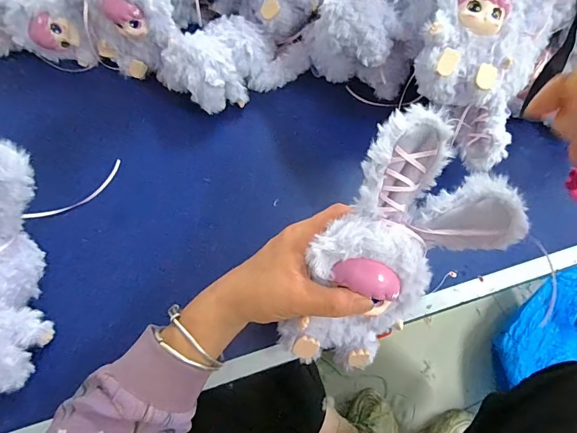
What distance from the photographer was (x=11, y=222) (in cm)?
39.7

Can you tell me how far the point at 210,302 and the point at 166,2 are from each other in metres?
0.37

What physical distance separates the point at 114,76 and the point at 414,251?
1.586 ft

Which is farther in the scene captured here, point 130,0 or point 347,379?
point 347,379

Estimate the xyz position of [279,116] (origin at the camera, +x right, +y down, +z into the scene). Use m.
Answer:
(-0.011, -0.135, 0.534)

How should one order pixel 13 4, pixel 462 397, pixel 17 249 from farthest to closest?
pixel 462 397 → pixel 13 4 → pixel 17 249

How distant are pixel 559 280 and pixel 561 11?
2.126 ft

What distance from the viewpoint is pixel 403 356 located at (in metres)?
0.89

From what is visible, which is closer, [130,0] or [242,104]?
[130,0]

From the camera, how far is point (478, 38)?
395 mm

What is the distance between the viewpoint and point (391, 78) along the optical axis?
0.51 meters

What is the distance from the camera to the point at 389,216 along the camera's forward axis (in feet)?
0.95

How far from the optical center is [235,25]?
51.0 centimetres

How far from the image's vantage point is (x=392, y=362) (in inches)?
35.00

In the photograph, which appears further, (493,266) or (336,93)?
(336,93)

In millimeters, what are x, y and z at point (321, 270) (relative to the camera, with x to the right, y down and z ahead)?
(25, 41, 297)

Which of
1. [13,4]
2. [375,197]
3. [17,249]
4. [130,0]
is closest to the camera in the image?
[375,197]

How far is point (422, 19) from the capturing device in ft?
1.41

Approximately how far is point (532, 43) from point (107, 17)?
492 millimetres

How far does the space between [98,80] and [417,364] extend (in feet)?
2.71

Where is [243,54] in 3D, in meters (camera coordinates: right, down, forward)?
(-0.055, -0.205, 0.505)

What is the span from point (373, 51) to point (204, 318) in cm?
33.1

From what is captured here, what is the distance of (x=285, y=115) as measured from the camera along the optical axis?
0.54 m
